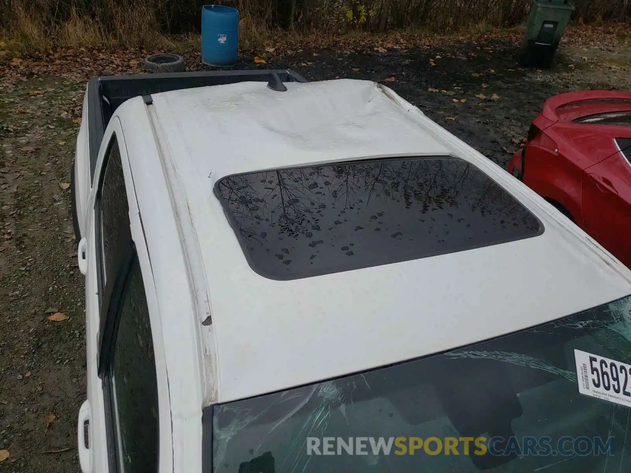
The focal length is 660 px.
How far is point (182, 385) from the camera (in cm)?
169.2
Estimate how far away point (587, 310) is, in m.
2.014
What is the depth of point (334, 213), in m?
2.122
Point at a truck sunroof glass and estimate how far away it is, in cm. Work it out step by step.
Pixel: (366, 215)
Opposite edges: (230, 220), (523, 207)
Span in pixels = √((523 − 230)² + (220 − 207)²) = 293 px
Actual span ≈ 95.9 cm
Depth = focal length × actual span ÷ span in pixels = 660 × 95.9 ÷ 293 = 216.0 cm
